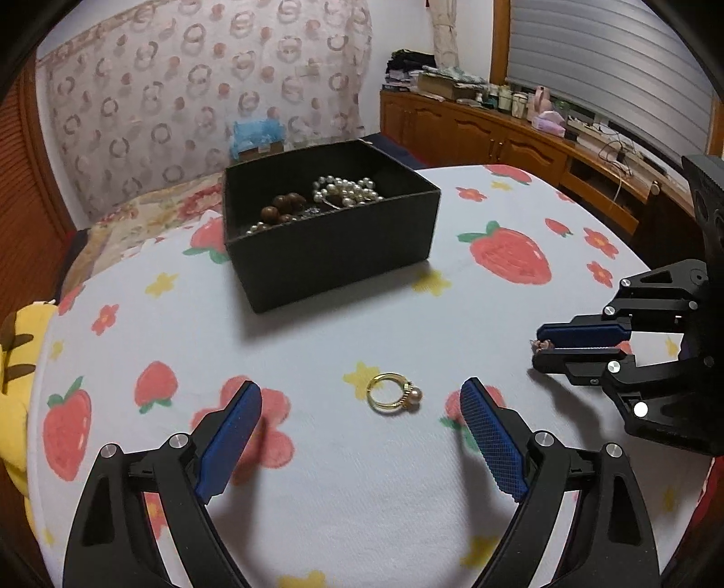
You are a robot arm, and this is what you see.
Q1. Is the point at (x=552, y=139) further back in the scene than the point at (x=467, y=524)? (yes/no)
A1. yes

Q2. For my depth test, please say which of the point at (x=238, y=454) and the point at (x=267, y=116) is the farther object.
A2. the point at (x=267, y=116)

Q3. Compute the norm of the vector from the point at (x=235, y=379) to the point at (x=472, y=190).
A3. 11.8 inches

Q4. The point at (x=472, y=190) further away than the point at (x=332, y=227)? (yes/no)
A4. yes

